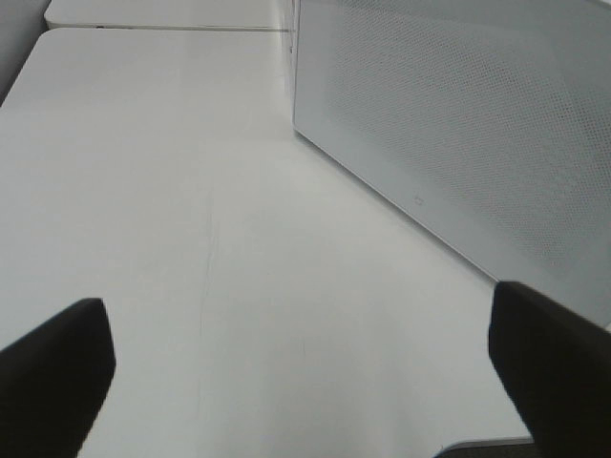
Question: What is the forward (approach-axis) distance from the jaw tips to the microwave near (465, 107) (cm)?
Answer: 25.9 cm.

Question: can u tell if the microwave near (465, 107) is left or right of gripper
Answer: Right.

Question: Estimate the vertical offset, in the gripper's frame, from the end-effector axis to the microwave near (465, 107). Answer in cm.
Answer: Up by 1.7 cm.

